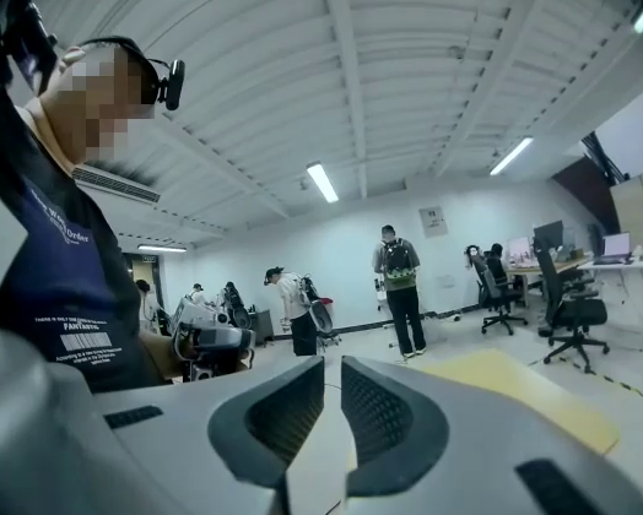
Between pixel (464, 234) and pixel (178, 152), the one closer to the camera is pixel (178, 152).
The estimated depth of pixel (323, 265) from the camera is 12.5 feet.
From pixel (340, 207) to pixel (323, 265) it is 4.2 feet.
Along the camera's viewing axis, pixel (437, 156) is 9.0 feet out.
From the viewpoint of this photo, pixel (340, 207) is 12.6 feet away.
The z-distance from the camera to pixel (269, 350) is 11.0 feet.
The z-distance from the camera to pixel (400, 153) is 8.6 feet.
